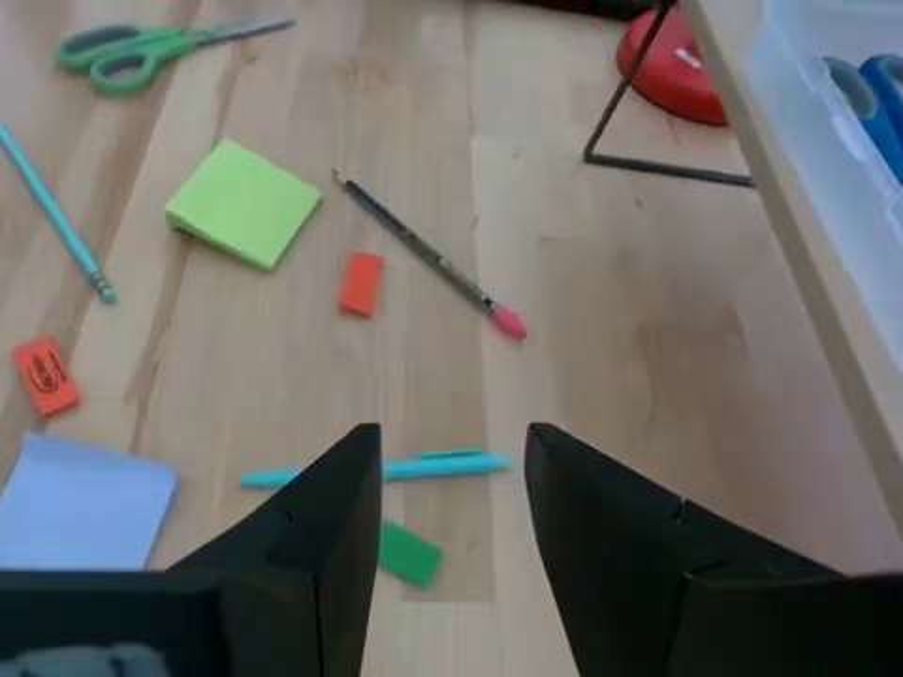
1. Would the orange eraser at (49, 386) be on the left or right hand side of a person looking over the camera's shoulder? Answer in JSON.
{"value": "left"}
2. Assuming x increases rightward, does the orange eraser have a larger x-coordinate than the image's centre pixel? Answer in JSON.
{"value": "no"}
